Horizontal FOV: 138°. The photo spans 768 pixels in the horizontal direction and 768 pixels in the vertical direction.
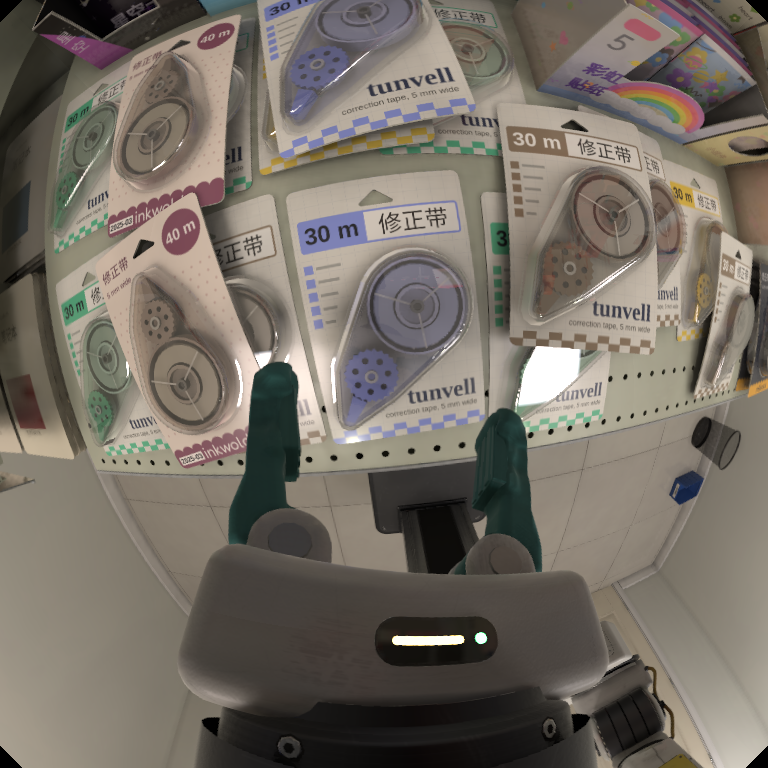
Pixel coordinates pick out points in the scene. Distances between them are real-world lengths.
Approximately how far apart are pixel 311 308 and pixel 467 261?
89 millimetres

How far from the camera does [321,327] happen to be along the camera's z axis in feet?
0.558

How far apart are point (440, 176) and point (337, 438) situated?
0.164m

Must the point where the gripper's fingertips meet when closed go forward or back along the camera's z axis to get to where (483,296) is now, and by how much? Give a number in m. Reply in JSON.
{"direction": "forward", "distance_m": 0.046}

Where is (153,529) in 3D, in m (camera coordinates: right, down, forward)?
(-1.323, 0.835, 1.354)

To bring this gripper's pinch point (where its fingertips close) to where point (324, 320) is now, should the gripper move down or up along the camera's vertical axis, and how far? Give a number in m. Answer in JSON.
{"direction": "up", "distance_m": 0.044}

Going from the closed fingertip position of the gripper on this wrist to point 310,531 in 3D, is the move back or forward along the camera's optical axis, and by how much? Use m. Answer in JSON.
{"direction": "back", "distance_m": 0.061}

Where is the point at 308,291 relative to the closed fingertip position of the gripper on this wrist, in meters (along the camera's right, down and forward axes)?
(-0.044, -0.059, 0.041)

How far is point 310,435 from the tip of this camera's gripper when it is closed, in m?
0.086

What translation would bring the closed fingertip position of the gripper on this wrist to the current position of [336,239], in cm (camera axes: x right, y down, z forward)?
(-2.9, -8.6, 3.3)

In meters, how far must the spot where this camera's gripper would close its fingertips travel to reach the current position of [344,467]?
0.094

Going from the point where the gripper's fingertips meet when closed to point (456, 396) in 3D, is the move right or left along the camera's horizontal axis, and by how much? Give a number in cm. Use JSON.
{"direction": "right", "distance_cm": 3.9}

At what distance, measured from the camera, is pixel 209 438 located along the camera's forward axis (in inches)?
6.72

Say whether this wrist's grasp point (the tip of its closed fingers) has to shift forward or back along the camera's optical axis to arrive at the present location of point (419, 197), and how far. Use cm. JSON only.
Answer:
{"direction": "forward", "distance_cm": 2.7}

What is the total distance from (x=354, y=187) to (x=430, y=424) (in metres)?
0.143

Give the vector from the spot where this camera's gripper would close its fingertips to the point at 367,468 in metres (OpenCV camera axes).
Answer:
(-0.014, 0.046, 0.079)

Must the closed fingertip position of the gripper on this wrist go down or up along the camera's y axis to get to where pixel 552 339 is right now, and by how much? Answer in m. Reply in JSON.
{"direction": "up", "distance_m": 0.034}

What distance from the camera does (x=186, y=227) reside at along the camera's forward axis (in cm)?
13.1

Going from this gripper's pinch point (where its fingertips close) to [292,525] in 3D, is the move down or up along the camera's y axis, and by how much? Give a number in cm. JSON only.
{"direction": "down", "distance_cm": 2.1}

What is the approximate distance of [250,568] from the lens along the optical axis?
3.8cm
